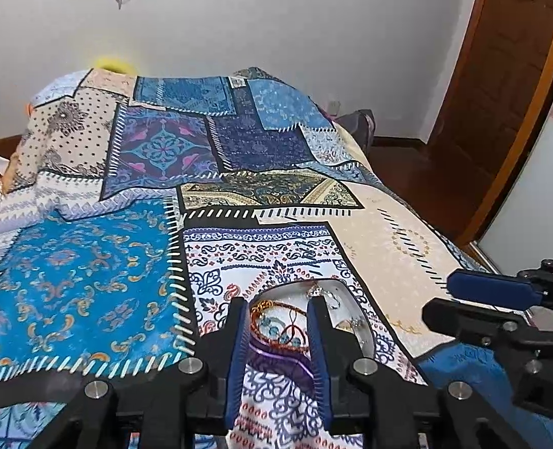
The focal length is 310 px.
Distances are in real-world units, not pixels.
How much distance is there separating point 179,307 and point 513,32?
2.09 m

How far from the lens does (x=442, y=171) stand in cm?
193.2

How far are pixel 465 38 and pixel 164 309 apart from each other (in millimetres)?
2257

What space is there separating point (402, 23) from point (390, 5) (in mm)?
155

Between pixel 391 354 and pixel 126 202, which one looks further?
pixel 126 202

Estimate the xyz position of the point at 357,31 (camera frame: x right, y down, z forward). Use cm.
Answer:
(43.5, -104.4, 142.0)

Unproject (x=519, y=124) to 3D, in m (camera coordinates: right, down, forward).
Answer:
(1.360, -0.567, 1.302)

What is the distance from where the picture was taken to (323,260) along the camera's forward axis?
0.32 metres

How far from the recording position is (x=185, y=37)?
118.0cm

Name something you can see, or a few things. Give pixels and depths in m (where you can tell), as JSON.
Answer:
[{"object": "wooden door", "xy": [513, 52], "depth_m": 1.210}, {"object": "tray", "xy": [279, 355], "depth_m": 0.197}, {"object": "bangles", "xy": [279, 331]}]

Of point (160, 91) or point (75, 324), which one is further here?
point (160, 91)

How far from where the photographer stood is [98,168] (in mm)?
467

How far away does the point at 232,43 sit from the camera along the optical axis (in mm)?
1278

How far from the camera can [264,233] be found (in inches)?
13.24

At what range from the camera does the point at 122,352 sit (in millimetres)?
204

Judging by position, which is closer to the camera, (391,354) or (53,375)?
(53,375)

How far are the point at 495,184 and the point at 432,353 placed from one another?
1115mm

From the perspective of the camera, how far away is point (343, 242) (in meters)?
0.35
